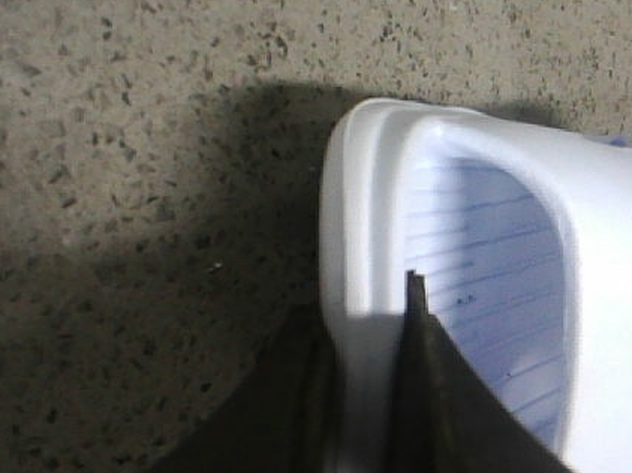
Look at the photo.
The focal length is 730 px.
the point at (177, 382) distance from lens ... 134 millimetres
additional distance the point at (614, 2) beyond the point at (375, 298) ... 131 millimetres
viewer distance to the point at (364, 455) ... 120 millimetres
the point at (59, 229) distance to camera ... 120 millimetres
